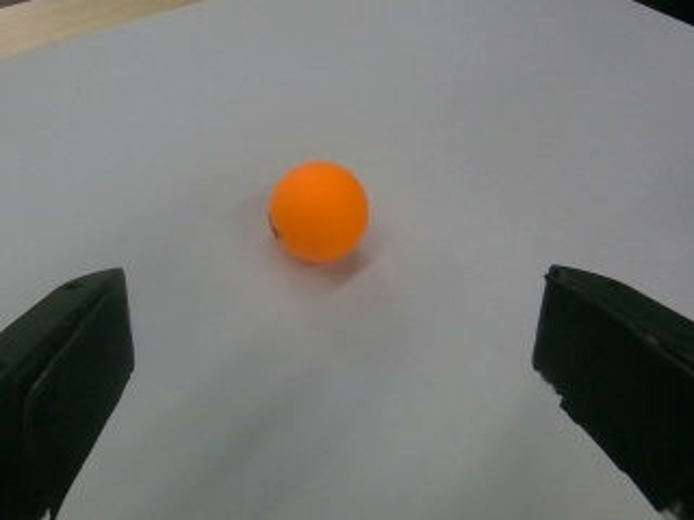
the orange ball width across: 3.8cm
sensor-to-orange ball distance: 17.5cm
